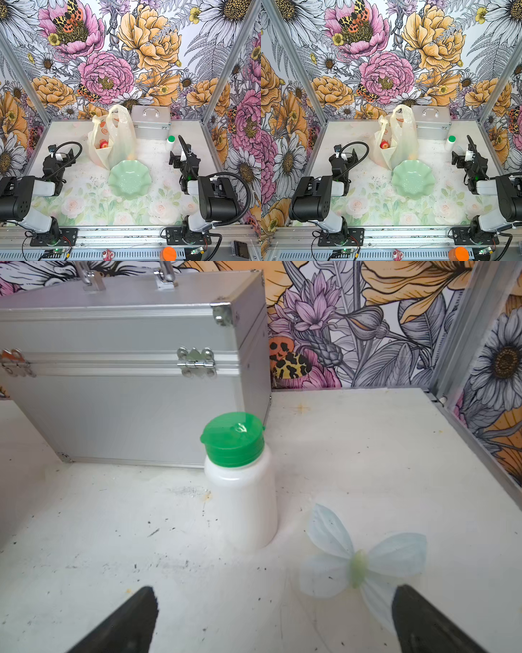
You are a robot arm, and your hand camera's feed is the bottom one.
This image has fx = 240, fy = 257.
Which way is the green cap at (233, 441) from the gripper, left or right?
left
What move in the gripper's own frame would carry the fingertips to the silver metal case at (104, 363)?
left 14.8 centimetres / up 6.4 centimetres / forward 16.9 centimetres
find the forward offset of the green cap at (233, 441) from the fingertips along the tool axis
7.9 centimetres
